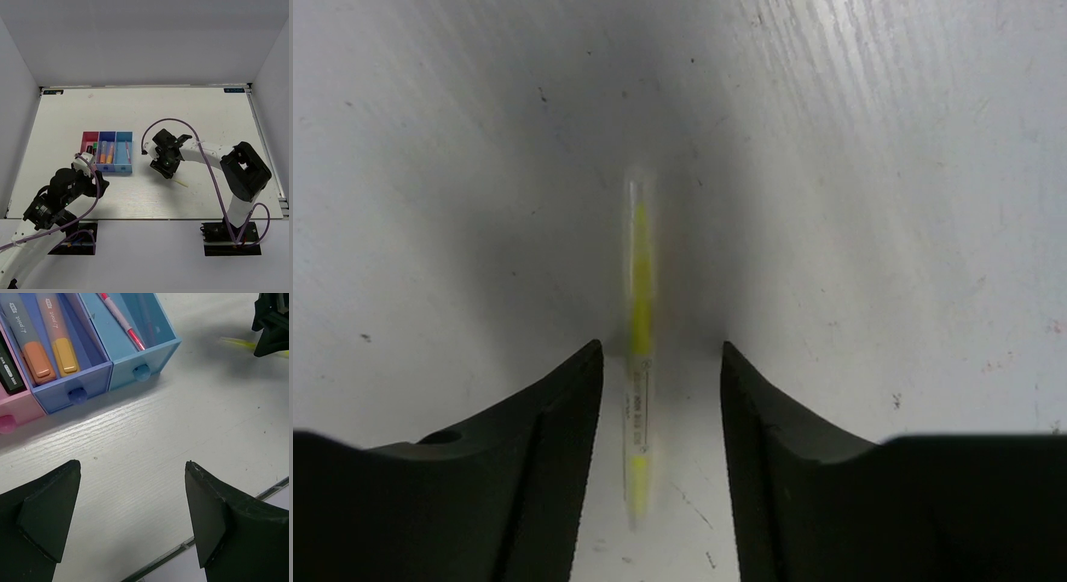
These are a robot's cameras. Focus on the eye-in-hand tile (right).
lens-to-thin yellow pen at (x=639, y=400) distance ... 16.3 cm
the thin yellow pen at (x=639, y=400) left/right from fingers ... 0.8 cm left
